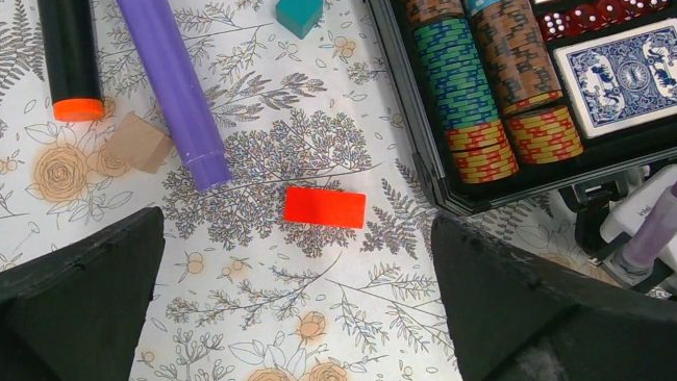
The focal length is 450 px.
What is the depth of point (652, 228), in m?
0.171
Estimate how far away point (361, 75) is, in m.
0.335
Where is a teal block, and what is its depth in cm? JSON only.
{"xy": [299, 7], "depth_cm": 31.5}
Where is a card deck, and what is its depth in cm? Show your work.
Position in the image: (630, 75)
Edges: (619, 33), (643, 123)
Apparent size = √((643 - 619)² + (123 - 33)²) = 93 px
Actual size ≈ 6.5 cm
Depth = focal length × actual size / apparent size = 450 × 6.5 / 93 = 31.5 cm
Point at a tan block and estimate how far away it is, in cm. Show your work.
Position in the image: (140, 145)
Edges: (117, 129), (164, 160)
Apparent size = √((164 - 117)² + (160 - 129)²) = 56 px
Actual size ≈ 3.7 cm
Depth = focal length × actual size / apparent size = 450 × 3.7 / 56 = 29.7 cm
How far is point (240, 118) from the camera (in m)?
0.331
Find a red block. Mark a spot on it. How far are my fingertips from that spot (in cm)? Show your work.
Where the fingertips would meet: at (293, 217), depth ≈ 14.9 cm
Red block: at (318, 207), depth ≈ 30.7 cm
Ahead = object depth - fingertip depth = 30.7 - 14.9 = 15.8 cm
Right of the fingertips ≈ 1.5 cm
Down from the fingertips ≈ 1.3 cm
Distance = √(ahead² + right² + down²) = √(15.8² + 1.5² + 1.3²) = 15.9 cm
